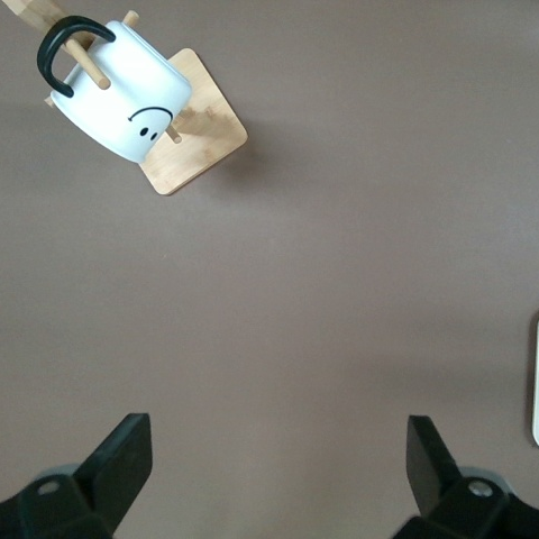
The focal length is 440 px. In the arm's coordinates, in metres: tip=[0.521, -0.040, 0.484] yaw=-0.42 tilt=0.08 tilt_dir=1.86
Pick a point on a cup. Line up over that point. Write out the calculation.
Cup: pixel (127, 117)
Spot straight below the gripper: (317, 306)
Offset right in the image ≈ -0.146 m
Offset up in the image ≈ 0.191 m
Image right, in the arm's axes = (cos(yaw), sin(yaw)) = (cos(-0.42), sin(-0.42)) = (0.913, -0.408)
Image up, in the arm's axes = (-sin(yaw), cos(yaw)) = (0.408, 0.913)
Move = offset right × image right + offset up × image up = -0.146 × (0.913, -0.408) + 0.191 × (0.408, 0.913) = (-0.055, 0.234) m
Goal = tip + move = (0.521, -0.040) + (-0.055, 0.234) = (0.466, 0.194) m
Distance to move = √((-0.055)² + 0.234²) = 0.240 m
Lined up before moving (within 0.02 m)? 0.240 ≥ 0.02, so no
